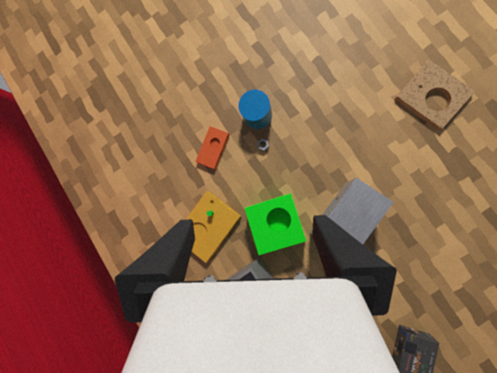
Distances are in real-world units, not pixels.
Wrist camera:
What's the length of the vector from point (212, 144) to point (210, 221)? ~0.12 m
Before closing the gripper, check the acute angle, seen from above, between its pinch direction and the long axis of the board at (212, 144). ~66 deg
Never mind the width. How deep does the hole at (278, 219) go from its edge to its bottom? ~0.02 m
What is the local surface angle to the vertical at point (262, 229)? ~90 deg
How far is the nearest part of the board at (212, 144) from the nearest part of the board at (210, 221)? ~0.04 m
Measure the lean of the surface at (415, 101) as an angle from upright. ~90 deg
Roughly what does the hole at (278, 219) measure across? ~0.03 m
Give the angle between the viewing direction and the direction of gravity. ~10 deg
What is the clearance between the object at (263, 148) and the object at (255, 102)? ~0.02 m
